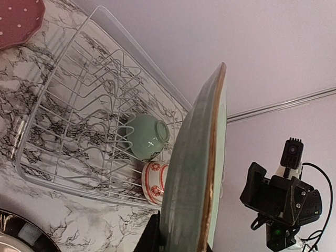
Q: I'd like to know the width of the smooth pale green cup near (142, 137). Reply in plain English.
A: 10.1 cm, roughly.
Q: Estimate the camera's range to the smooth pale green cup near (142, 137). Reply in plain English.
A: I'd say 38.0 cm.
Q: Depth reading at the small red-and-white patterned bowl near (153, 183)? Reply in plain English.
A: I'd estimate 37.3 cm.
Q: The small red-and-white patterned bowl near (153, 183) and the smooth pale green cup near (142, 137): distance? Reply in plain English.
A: I'd say 10.5 cm.
